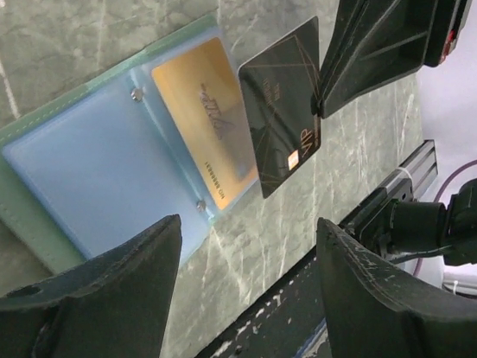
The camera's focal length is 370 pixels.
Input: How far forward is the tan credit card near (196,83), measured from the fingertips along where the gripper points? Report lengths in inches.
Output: Estimated 3.4 in.
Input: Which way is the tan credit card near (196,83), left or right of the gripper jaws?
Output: I'm going with left.
